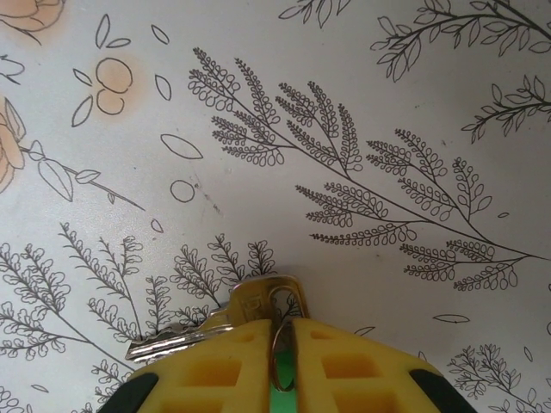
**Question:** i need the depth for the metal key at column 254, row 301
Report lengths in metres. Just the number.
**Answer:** 0.093

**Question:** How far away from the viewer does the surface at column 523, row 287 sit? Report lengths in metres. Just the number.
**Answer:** 0.098

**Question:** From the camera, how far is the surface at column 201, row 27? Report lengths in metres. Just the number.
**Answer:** 0.080

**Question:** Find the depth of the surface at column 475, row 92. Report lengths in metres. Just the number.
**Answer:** 0.086

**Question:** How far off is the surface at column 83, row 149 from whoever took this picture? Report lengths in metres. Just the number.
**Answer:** 0.084

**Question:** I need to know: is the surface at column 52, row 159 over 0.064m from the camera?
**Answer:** Yes

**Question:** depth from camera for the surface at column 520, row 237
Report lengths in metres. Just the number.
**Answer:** 0.095

